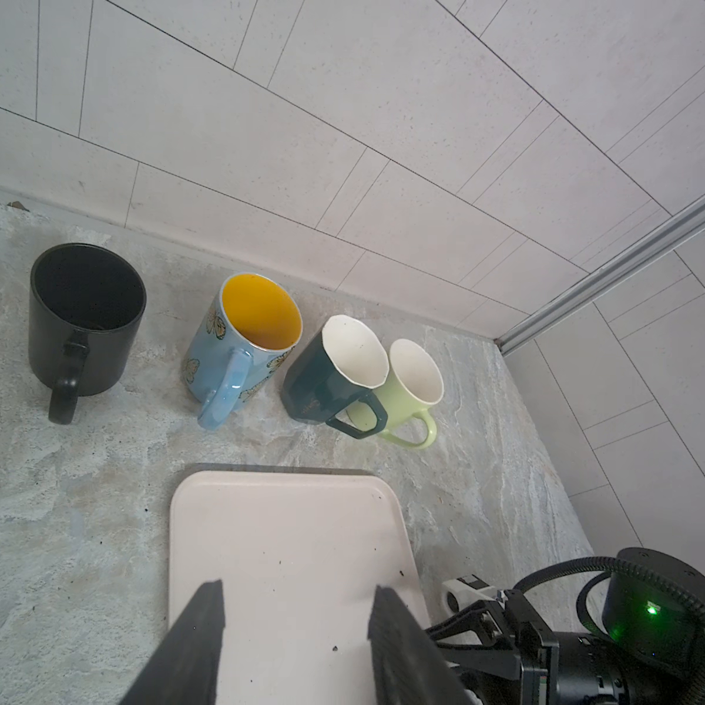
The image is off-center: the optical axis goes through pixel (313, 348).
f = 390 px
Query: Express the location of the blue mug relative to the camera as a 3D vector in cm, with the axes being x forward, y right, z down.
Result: (33.2, -4.8, -2.5)
